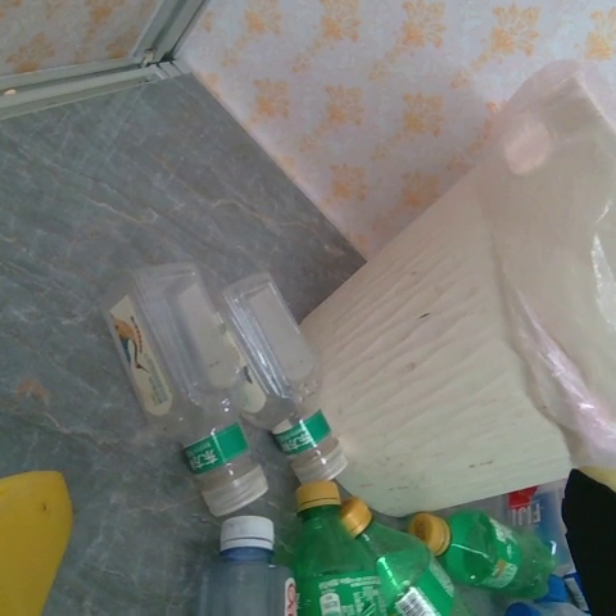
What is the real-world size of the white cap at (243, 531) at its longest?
31 mm

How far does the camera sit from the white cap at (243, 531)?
296 mm

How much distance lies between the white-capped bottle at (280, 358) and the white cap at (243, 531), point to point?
122 mm

